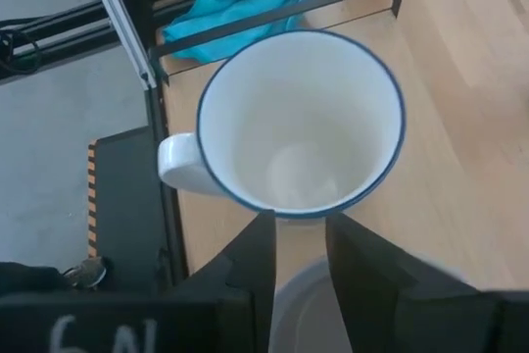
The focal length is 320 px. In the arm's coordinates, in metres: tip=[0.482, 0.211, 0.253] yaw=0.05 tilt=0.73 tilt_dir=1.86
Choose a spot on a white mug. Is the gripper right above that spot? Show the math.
White mug: at (300, 123)
Going straight down, the gripper lands at: (330, 274)
Error right in the picture ≈ -0.004 m
Error up in the picture ≈ 0.064 m
Picture right, in the arm's axes = (cos(yaw), sin(yaw)) = (cos(0.05), sin(0.05)) = (0.999, 0.050)
Picture up, in the arm's axes = (-sin(yaw), cos(yaw)) = (-0.050, 0.999)
Move = error right * picture right + error up * picture up = -0.004 * (0.999, 0.050) + 0.064 * (-0.050, 0.999) = (-0.007, 0.064) m
Goal = tip + move = (0.482, 0.211) + (-0.007, 0.064) = (0.475, 0.275) m
Length of the move = sqrt((-0.007)^2 + 0.064^2) = 0.064 m
Lined up (within 0.02 m)? 0.064 >= 0.02, so no
